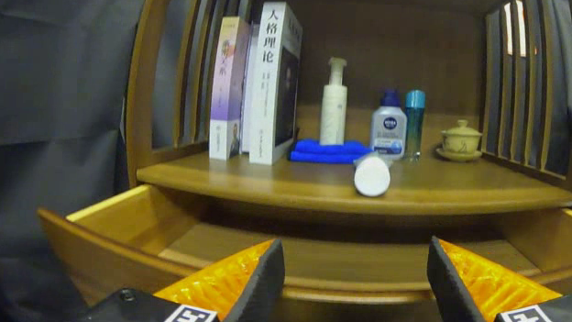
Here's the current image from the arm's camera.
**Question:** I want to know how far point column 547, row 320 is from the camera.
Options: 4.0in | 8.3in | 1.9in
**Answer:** 1.9in

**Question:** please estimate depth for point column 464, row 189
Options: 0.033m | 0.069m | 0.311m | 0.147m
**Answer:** 0.311m

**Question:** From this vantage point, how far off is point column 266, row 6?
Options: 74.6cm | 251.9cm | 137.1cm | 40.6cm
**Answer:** 40.6cm

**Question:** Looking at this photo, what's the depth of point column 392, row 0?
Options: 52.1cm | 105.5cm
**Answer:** 52.1cm

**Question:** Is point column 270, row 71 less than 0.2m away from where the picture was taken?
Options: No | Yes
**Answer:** No

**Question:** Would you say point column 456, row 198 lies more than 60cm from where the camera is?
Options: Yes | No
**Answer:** No

